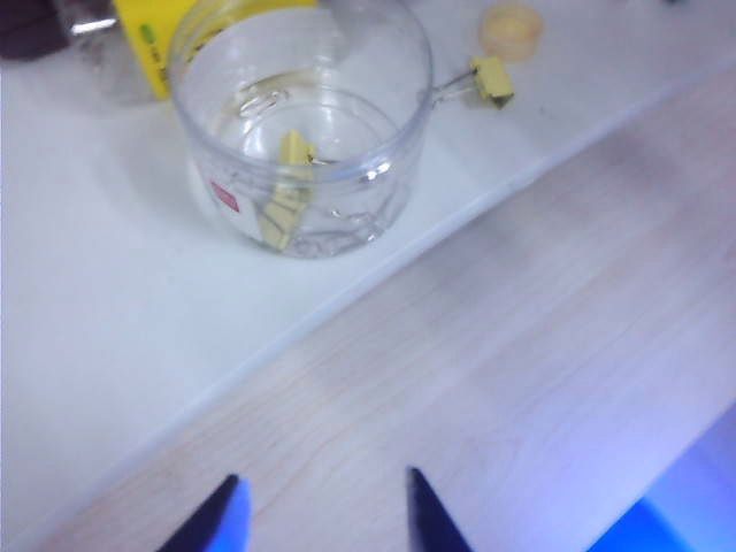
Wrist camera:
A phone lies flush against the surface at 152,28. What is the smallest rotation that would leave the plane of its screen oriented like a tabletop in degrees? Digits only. 69
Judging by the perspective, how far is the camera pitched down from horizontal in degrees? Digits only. 68
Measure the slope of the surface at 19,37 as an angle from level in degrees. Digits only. 30
